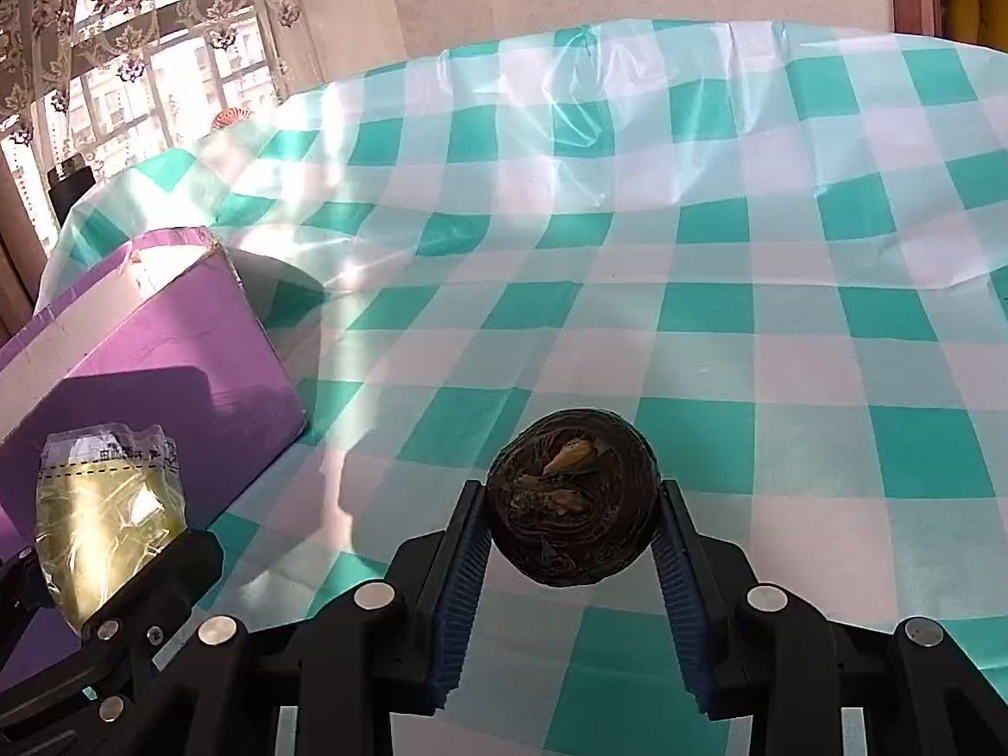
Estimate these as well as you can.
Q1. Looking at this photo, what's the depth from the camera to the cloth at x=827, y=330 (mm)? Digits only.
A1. 277

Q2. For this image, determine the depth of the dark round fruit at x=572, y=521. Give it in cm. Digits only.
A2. 10.4

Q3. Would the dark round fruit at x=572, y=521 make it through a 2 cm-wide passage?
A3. no

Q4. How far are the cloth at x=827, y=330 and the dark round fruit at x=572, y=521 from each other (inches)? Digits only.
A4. 9.1

